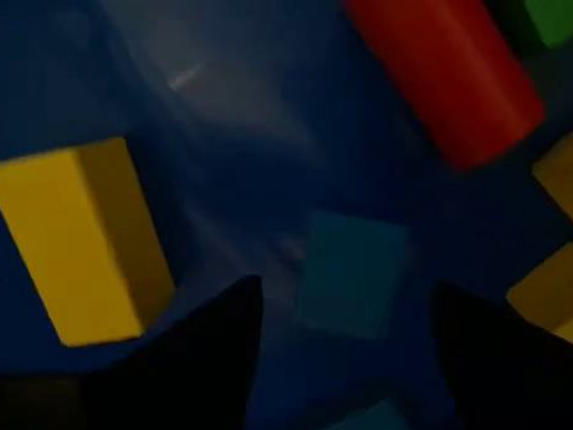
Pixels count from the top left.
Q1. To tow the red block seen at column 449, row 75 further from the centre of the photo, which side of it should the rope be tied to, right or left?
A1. Right

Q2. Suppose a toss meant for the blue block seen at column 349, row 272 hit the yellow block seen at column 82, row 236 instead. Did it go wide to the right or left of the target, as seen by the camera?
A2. Left

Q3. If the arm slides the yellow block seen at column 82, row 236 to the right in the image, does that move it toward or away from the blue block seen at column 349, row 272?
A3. Toward

